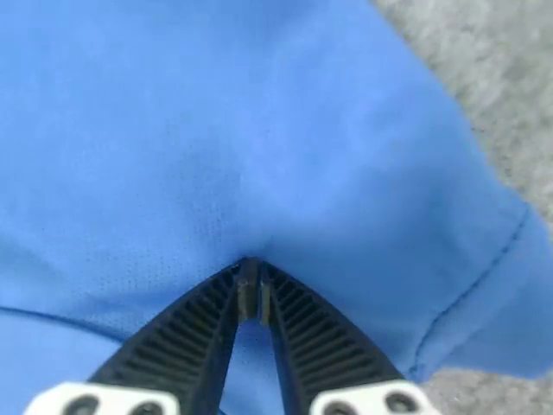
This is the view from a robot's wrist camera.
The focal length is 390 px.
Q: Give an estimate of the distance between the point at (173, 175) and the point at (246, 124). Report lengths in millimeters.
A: 26
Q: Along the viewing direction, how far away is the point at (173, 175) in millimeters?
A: 111
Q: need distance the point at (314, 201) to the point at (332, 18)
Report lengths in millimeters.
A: 48
